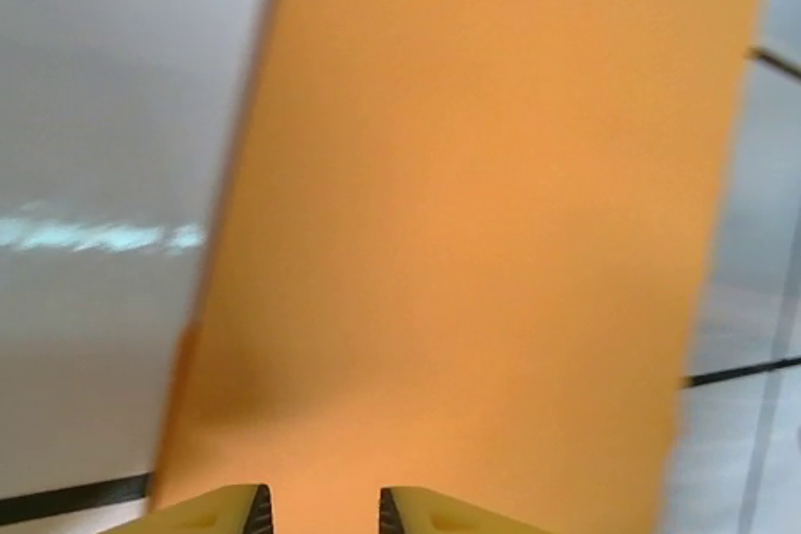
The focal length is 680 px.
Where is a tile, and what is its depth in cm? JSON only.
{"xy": [765, 179], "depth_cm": 21.6}
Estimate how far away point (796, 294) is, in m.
0.249
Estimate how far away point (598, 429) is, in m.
0.178
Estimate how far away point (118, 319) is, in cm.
9.5
